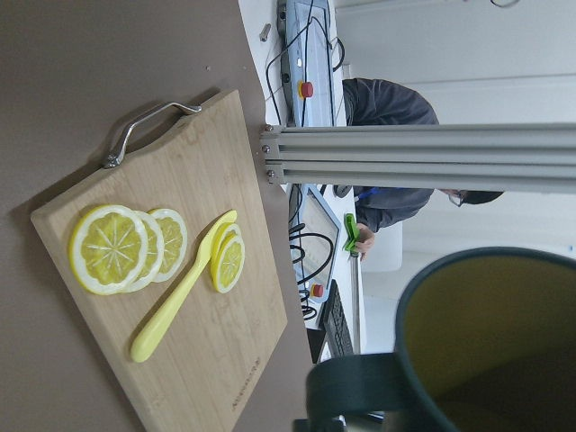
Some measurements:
the spot at 415,310/the spot at 404,159 closer to camera: spot at 415,310
farthest of the spot at 6,178 and the spot at 494,388: spot at 6,178
camera range to the spot at 153,18 (centimeters): 33
depth to the spot at 103,160 (centimeters): 29
the spot at 296,75 z distance from camera (centimeters): 78
